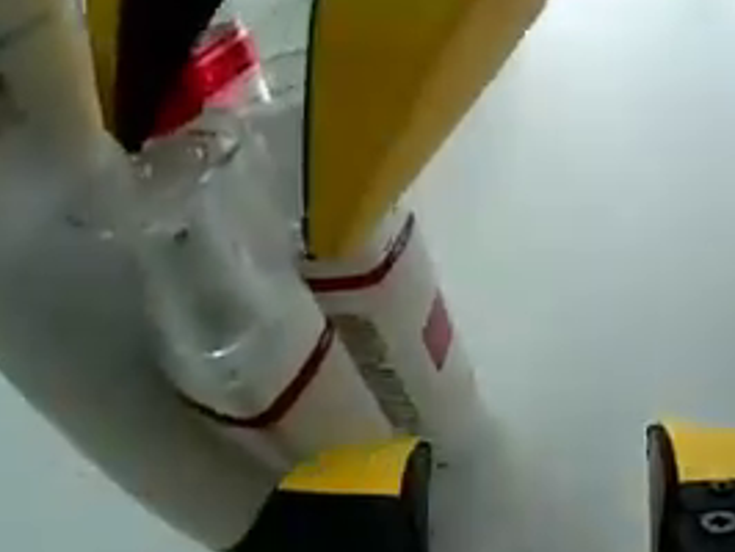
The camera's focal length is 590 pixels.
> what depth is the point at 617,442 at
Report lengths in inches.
~6.0 inches.
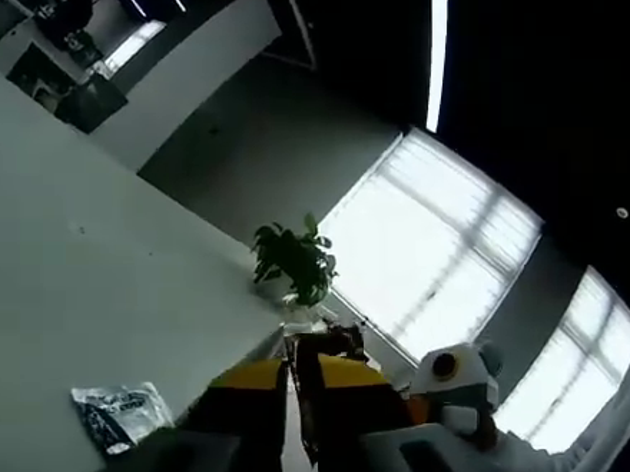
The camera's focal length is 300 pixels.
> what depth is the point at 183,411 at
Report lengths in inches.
~11.5 inches.
